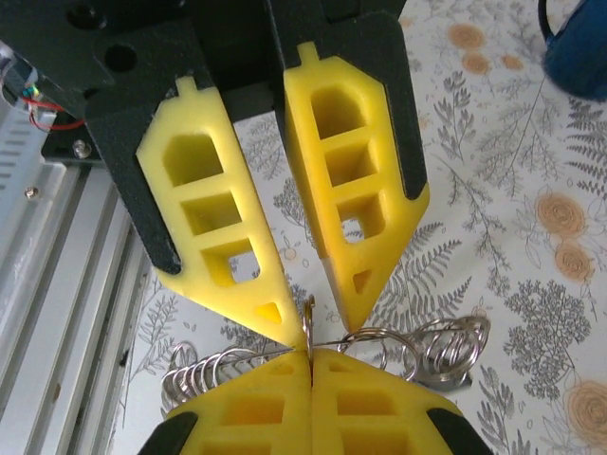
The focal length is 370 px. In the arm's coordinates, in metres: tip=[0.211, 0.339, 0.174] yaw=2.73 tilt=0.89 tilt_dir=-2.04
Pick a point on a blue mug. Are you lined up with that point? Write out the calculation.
Blue mug: pixel (576, 54)
Spot straight below the gripper: (292, 391)
Gap right in the picture ≈ 0.257 m
Gap up in the picture ≈ 0.273 m
Picture right, in the arm's axes = (cos(yaw), sin(yaw)) = (cos(2.73), sin(2.73)) = (-0.916, 0.400)
Picture up, in the arm's axes = (-sin(yaw), cos(yaw)) = (-0.400, -0.916)
Move = gap right × picture right + gap up × picture up = 0.257 × (-0.916, 0.400) + 0.273 × (-0.400, -0.916) = (-0.345, -0.147) m
Target = tip + move = (0.211, 0.339) + (-0.345, -0.147) = (-0.134, 0.192) m
Length of the move = √((-0.345)² + (-0.147)²) = 0.375 m
Lined up (within 0.02 m)? 0.375 ≥ 0.02, so no
